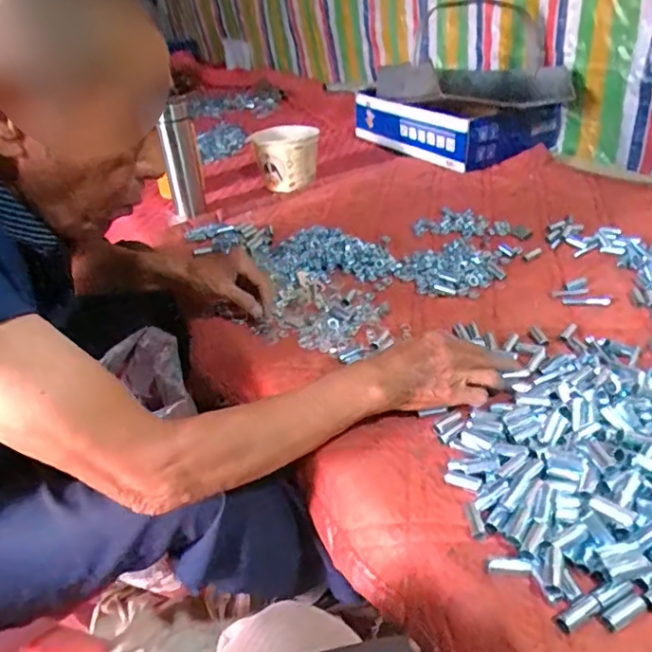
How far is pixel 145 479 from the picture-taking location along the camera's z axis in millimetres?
448

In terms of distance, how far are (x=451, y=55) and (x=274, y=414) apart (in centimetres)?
129.3

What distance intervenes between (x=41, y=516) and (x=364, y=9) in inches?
67.74

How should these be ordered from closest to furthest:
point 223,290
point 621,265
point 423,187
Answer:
point 223,290 < point 621,265 < point 423,187

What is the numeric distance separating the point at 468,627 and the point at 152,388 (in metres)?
0.681

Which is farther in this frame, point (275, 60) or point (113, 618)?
point (275, 60)

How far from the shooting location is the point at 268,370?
0.689 metres

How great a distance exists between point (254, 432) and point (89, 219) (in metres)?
0.258

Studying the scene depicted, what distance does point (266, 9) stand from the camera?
7.289 ft

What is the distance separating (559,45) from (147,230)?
967 millimetres

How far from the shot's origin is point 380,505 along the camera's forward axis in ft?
1.688

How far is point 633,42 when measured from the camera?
1056 millimetres

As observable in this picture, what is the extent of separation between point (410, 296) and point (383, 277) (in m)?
0.068

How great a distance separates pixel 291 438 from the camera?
49.7 centimetres

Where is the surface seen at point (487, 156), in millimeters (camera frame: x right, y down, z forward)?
(350, -366, 1183)

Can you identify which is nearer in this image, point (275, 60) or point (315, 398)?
point (315, 398)

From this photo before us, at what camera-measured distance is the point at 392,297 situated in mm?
805

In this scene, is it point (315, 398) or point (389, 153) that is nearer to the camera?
point (315, 398)

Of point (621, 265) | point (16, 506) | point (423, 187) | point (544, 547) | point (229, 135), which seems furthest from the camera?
point (229, 135)

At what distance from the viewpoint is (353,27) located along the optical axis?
1.873m

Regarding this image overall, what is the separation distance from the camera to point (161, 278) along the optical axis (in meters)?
0.770

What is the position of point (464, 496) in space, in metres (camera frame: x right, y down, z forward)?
(0.130, 0.159, 0.511)

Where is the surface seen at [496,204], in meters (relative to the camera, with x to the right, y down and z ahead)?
(0.332, -0.238, 1.067)
